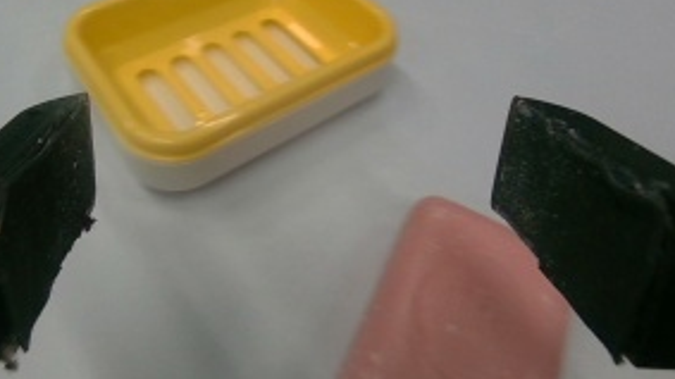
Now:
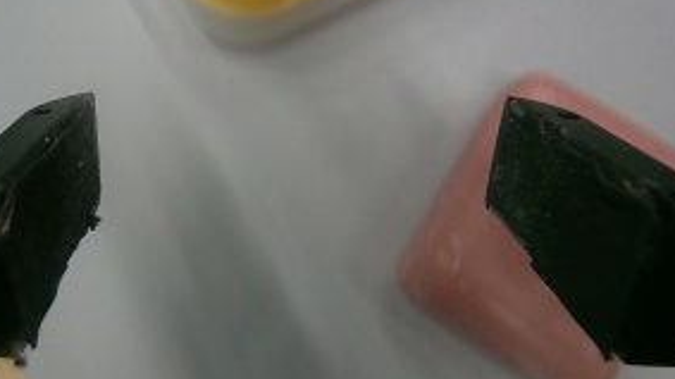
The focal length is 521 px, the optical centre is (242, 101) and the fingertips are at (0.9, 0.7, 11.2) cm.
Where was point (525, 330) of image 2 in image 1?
out of view
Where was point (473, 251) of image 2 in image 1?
[394, 365]
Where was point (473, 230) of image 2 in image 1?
[392, 344]
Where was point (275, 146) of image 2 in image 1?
[212, 283]
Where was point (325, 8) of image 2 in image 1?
[249, 151]
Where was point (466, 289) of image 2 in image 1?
out of view
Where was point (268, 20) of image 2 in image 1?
[198, 164]
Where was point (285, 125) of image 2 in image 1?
[220, 262]
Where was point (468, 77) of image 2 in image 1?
[380, 206]
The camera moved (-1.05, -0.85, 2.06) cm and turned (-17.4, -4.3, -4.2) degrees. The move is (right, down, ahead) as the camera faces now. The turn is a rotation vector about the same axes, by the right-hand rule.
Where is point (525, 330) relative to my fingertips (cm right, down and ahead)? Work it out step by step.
Match in image 1: out of view, so can't triangulate
Depth ≈ 12.3 cm
Right of the camera ≈ 6.8 cm
Down from the camera ≈ 5.5 cm
Offset = (right, down, depth) - fingertips = (6.8, 5.5, 12.3) - (0.9, 0.7, 11.2) = (5.9, 4.8, 1.1) cm
Would the fingertips close on that exact spot? no
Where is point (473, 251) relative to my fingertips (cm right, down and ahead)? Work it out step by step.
Match in image 1: (394, 365)
Lens distortion: small
Corrected for the turn = (394, 365) rotated by (17.4, 4.3, 4.2) degrees = (407, 202)
Disparity in x = 407 - 473 = -66 px
Pixels from centre = 407 - 242 = 165 px
Depth = (focal length × move right - pixels from centre × move ahead) / disparity = (521 × (-1.05) - 165 × 2.06) / (-66) = (-547.05 - 339.9) / (-66) = -886.95 / (-66) = 13.4 cm
Right of the camera = (x - centre x) × depth / focal length = (473 - 242) × 13.4 / 521 = 5.9 cm
Down from the camera = (y - centre y) × depth / focal length = (251 - 101) × 13.4 / 521 = 3.9 cm
Offset = (right, down, depth) - fingertips = (5.9, 3.9, 13.4) - (0.9, 0.7, 11.2) = (5.0, 3.2, 2.2) cm
Would the fingertips close on that exact spot? no
